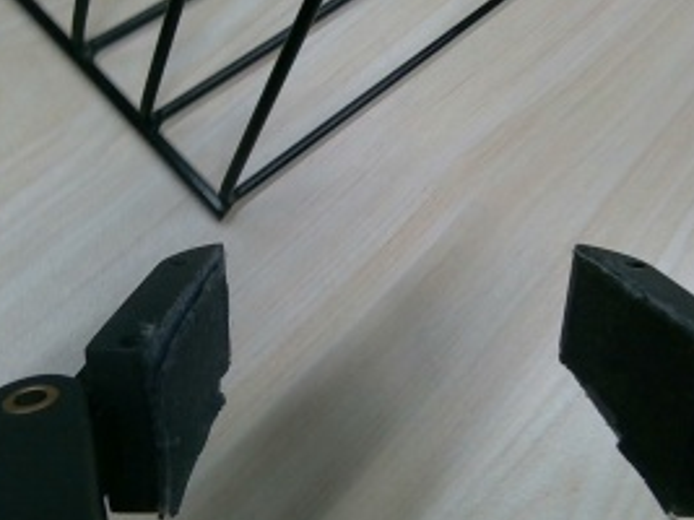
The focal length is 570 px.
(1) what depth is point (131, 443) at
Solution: Somewhere near 6.8 cm.
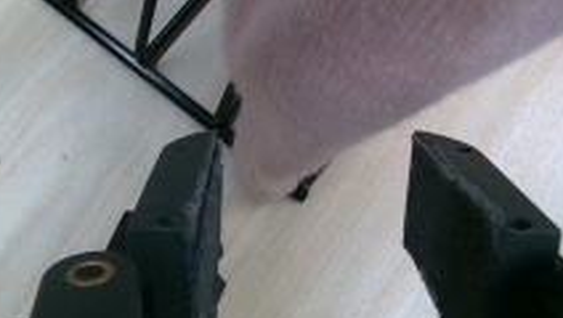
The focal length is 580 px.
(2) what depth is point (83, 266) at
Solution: Somewhere near 7.2 cm.
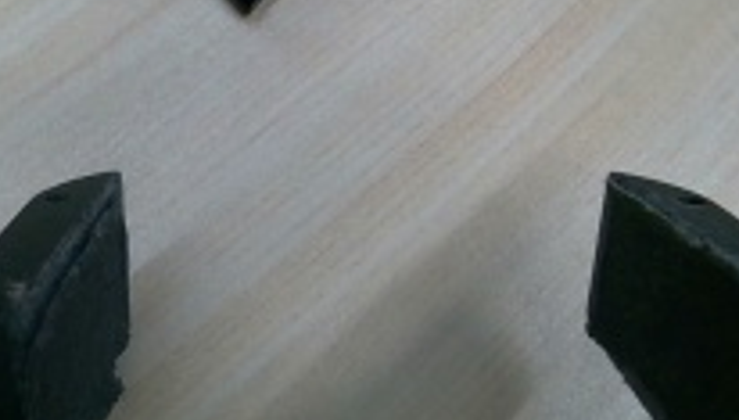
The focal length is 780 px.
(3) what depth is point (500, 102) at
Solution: Somewhere near 13.6 cm.
